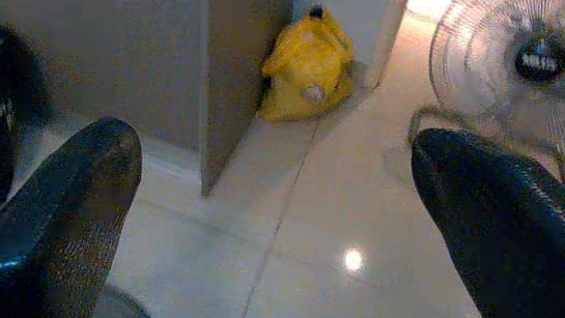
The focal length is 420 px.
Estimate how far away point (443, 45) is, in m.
1.02
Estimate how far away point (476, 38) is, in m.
0.95
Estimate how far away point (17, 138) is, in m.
1.03
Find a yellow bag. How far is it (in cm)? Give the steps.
Position in the image: (306, 67)
Endpoints: (304, 117), (307, 16)
Span in the image = √((307 - 304)² + (117 - 16)²) = 101 px
Physical span ≈ 25.3 cm
Distance = focal length · physical span / span in the image = 420 · 25.3 / 101 = 105.2 cm
